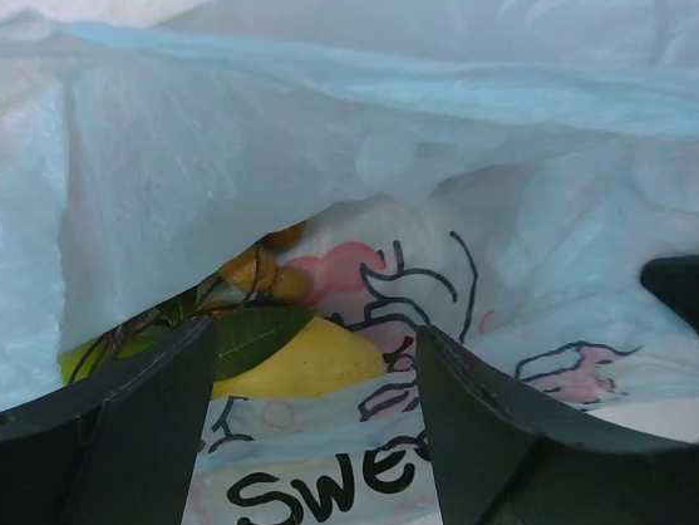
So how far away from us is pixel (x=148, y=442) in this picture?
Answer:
Approximately 9.5 cm.
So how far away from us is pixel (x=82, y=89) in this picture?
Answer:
Approximately 26.7 cm.
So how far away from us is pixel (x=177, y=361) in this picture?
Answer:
Approximately 11.2 cm.
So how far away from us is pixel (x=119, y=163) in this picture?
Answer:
Approximately 25.3 cm.
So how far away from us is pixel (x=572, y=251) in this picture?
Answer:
Approximately 32.1 cm.
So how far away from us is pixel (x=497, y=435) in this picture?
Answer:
Approximately 7.6 cm.
